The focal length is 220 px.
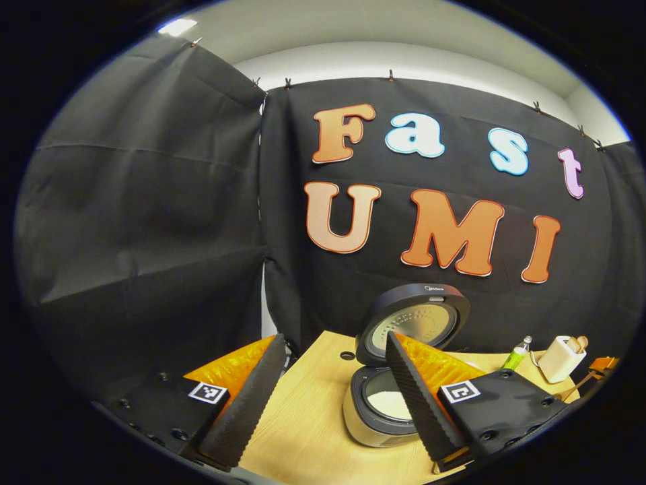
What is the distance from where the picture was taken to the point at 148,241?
479mm

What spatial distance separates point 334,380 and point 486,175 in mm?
1002

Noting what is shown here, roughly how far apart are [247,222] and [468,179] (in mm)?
982

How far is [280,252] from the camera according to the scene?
3.569 ft

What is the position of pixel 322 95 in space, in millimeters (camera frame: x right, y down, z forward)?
(-12, -844, 853)

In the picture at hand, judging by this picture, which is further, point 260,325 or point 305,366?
point 260,325

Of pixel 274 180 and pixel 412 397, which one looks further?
pixel 274 180

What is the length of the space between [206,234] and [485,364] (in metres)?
1.242

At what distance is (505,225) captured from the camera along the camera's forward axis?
0.599 metres

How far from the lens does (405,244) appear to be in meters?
0.783

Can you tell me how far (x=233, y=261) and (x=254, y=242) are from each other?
7.39 inches

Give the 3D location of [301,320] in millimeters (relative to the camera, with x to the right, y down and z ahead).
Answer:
(-133, 528, 1195)

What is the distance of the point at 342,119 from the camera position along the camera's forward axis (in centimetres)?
82.8

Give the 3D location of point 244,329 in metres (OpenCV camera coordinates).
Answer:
(-0.403, 0.499, 0.959)

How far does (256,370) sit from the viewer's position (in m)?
0.095

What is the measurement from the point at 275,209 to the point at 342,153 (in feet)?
1.476

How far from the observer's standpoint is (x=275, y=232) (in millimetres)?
1067

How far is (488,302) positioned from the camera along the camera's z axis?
25.42 inches

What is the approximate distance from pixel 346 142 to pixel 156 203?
782mm

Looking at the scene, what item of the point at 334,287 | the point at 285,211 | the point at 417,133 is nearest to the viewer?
the point at 417,133

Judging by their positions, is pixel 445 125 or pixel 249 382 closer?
pixel 249 382

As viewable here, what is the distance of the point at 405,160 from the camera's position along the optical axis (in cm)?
74.7

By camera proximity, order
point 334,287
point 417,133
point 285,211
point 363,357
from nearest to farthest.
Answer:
point 363,357 → point 417,133 → point 334,287 → point 285,211
